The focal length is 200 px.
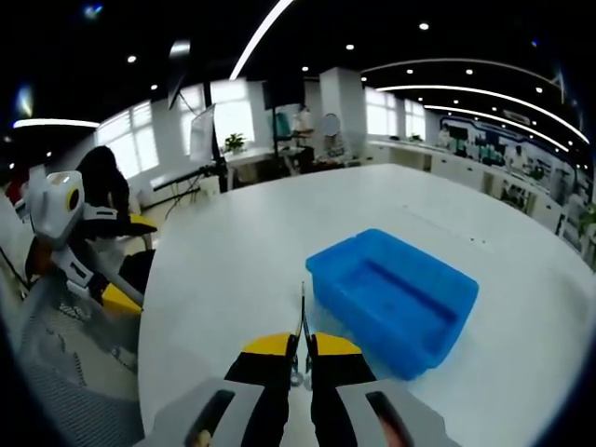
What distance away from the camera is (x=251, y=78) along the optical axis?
3.20m

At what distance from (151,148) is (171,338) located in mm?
4517

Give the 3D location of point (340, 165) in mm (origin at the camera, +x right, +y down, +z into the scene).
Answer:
(450, -820, 2065)

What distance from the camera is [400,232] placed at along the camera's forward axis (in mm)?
351

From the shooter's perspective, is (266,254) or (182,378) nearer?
(182,378)

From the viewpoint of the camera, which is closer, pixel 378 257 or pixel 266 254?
pixel 378 257

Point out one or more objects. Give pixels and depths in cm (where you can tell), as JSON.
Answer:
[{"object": "blue container", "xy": [396, 298], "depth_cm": 21.3}, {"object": "tweezers", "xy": [303, 318]}]

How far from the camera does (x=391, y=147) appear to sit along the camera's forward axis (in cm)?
266.6

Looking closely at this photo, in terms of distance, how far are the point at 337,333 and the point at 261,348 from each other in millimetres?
129

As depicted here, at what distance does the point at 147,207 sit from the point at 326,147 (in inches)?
155.13

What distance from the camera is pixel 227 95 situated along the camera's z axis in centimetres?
319.3

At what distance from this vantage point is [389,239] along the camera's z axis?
0.795 ft

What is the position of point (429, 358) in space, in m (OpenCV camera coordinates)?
(0.095, 0.089, 0.101)

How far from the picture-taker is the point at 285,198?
0.56 metres

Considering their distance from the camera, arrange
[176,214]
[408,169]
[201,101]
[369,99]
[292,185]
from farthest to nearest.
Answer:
1. [369,99]
2. [201,101]
3. [408,169]
4. [292,185]
5. [176,214]

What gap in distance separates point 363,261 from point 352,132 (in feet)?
13.80

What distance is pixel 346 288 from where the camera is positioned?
0.24 meters

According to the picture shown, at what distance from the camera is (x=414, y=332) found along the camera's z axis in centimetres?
16.7
